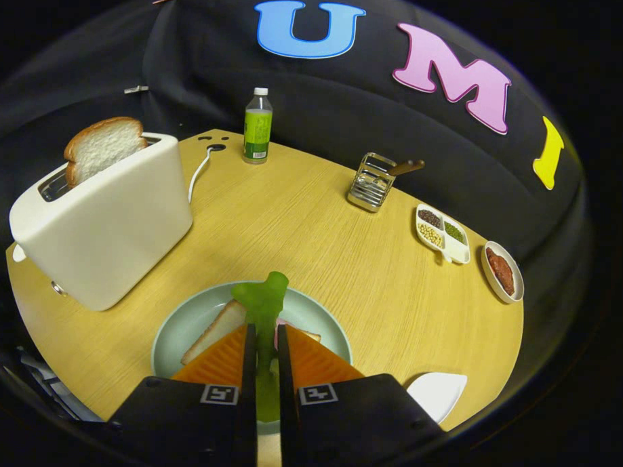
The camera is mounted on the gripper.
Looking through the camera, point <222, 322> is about 19 centimetres away.
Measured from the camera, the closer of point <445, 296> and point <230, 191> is point <445, 296>.
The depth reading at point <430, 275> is 36 centimetres.
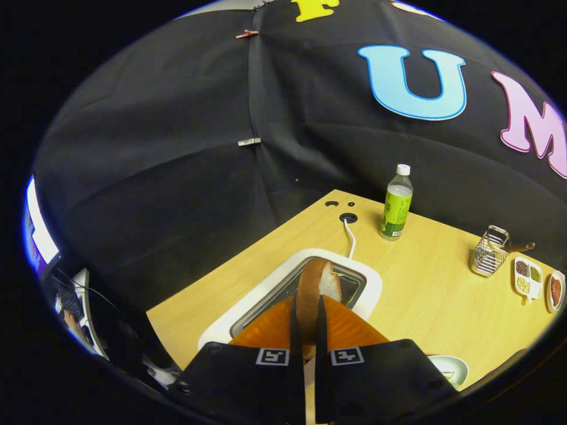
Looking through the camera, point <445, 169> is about 41 centimetres away.
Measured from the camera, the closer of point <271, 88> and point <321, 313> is point <321, 313>.
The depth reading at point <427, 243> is 40 centimetres.
